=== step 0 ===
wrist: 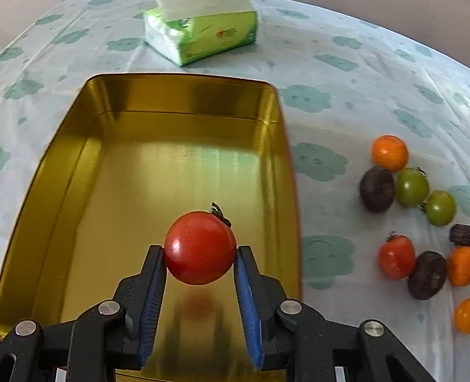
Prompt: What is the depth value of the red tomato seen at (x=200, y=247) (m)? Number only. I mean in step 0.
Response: 0.109

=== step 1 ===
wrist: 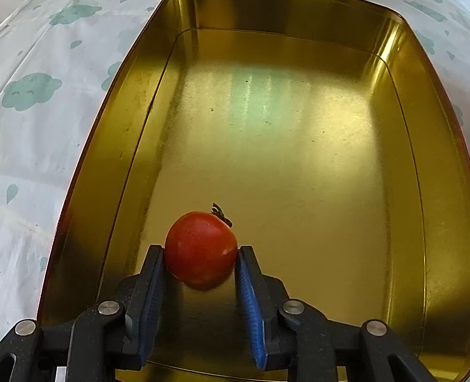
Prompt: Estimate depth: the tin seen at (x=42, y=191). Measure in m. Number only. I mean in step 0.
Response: 0.168

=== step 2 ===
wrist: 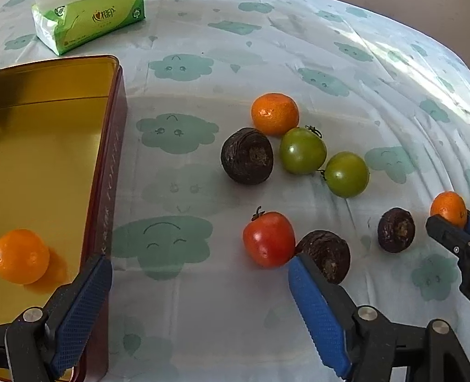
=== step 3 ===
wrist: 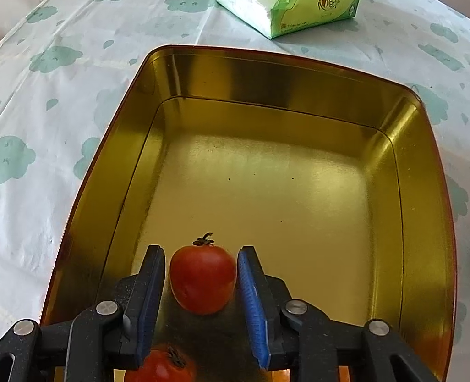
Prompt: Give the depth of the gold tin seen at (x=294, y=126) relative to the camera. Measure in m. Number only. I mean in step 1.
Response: 0.168

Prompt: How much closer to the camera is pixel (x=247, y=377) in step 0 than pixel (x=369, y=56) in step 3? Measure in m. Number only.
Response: 0.079

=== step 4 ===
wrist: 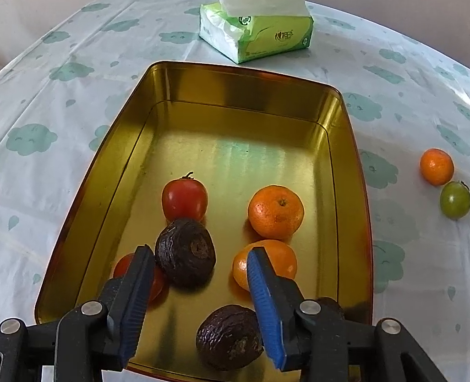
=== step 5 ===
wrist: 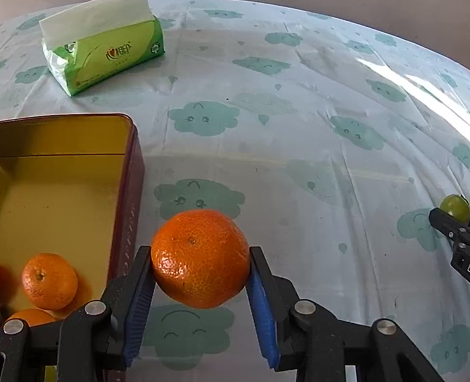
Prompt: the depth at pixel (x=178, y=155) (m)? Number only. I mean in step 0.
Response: 0.244

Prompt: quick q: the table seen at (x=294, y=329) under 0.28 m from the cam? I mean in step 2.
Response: yes

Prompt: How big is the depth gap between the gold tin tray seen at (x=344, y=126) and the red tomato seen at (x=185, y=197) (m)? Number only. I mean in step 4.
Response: 0.032

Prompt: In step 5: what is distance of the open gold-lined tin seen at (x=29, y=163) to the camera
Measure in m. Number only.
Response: 0.209

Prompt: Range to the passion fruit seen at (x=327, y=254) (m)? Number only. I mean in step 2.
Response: 0.165

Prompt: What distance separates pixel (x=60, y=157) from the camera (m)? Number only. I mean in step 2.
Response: 0.195

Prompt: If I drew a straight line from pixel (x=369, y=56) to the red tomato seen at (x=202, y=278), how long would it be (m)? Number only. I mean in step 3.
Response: 0.253

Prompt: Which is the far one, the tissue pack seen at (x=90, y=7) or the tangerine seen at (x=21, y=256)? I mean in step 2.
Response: tissue pack

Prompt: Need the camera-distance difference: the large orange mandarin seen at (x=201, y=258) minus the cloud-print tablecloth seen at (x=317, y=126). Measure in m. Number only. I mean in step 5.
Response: -0.181

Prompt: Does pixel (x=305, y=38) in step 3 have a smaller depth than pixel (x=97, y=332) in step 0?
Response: no

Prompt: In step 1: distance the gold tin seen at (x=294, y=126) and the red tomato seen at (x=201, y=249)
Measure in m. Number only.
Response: 0.099

